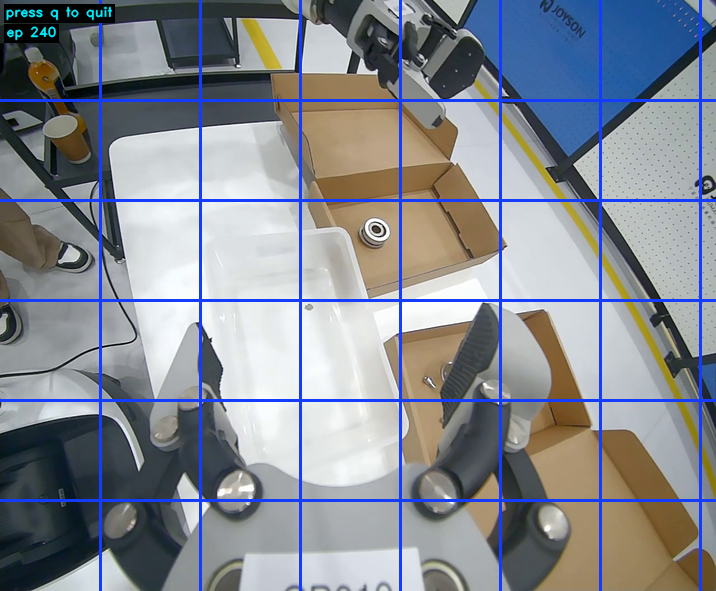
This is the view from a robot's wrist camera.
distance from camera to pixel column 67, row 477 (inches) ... 21.2
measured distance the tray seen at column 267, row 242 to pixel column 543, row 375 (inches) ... 14.2
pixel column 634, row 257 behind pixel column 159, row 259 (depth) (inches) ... 45.9
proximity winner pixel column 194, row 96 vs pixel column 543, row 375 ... pixel column 543, row 375
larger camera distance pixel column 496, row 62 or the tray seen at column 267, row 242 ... pixel column 496, row 62
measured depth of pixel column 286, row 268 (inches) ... 17.6
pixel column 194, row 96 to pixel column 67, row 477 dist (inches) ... 45.2
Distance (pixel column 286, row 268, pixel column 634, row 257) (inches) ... 87.0
